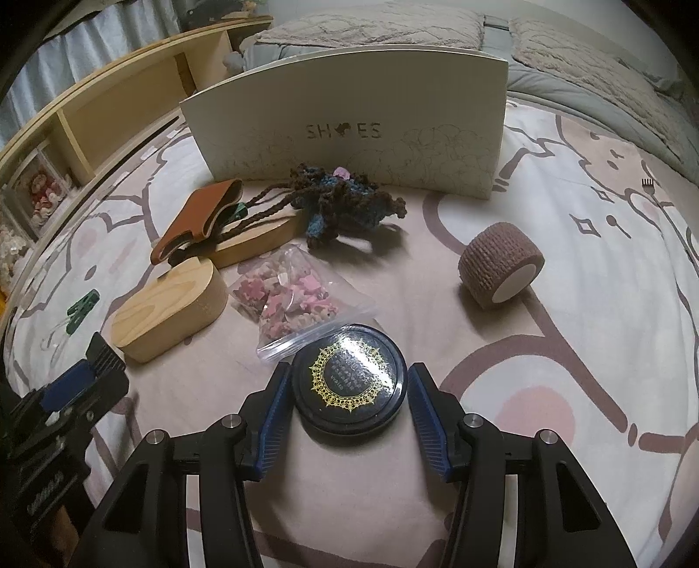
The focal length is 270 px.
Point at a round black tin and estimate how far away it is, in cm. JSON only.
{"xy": [350, 375], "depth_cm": 10.0}
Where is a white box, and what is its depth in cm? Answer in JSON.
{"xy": [401, 115], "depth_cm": 15.4}
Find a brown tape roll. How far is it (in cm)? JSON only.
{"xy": [501, 261], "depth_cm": 10.5}
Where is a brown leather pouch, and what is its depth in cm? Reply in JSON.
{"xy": [192, 225], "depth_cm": 14.5}
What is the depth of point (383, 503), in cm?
8.3
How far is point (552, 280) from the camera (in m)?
0.131
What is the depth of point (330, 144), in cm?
19.2
